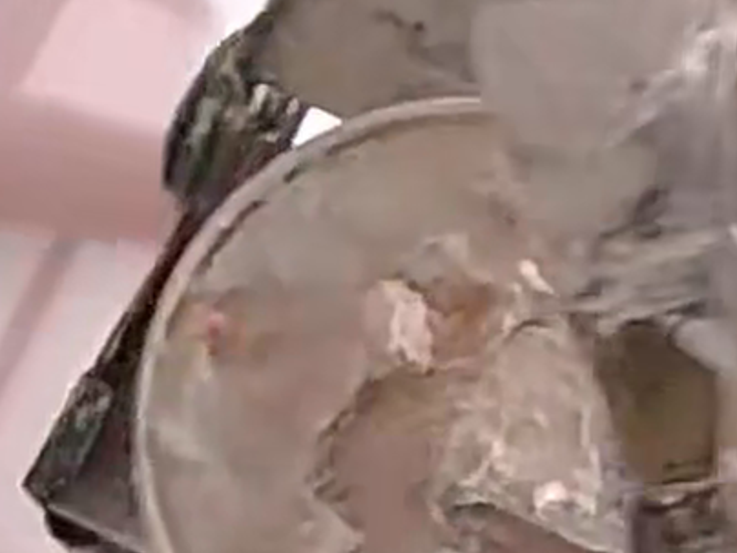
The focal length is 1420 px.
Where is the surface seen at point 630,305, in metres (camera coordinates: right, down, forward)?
(0.054, 0.006, 0.290)

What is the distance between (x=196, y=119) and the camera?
400 millimetres

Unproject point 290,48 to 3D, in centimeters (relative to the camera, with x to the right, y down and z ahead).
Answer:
(-2.1, -6.5, 41.6)

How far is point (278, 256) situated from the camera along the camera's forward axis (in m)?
0.401

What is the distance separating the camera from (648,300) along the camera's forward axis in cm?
29.0

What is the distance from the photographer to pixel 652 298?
0.290 metres

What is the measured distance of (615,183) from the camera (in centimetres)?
29.5

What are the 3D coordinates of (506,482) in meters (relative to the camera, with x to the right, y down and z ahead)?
(0.035, 0.053, 0.359)

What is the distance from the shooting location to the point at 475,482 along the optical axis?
36.0 cm

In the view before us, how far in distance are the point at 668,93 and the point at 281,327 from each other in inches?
5.68

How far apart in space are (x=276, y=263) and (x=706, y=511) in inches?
6.35

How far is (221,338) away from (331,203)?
0.049m

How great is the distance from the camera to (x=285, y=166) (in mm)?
406

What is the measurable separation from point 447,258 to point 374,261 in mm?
24

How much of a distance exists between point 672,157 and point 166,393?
162 mm

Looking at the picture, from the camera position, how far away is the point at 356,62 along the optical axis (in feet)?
1.383

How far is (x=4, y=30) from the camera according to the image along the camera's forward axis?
56.0 centimetres

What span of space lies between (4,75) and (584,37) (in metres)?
0.338
